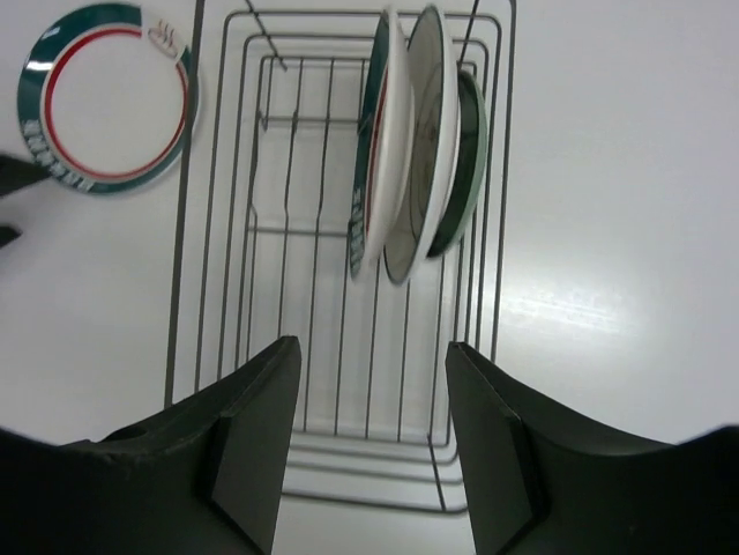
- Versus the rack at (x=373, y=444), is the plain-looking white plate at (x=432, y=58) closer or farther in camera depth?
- closer
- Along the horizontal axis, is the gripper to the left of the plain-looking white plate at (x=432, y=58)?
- yep
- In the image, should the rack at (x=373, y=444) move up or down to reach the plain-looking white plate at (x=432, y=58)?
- up
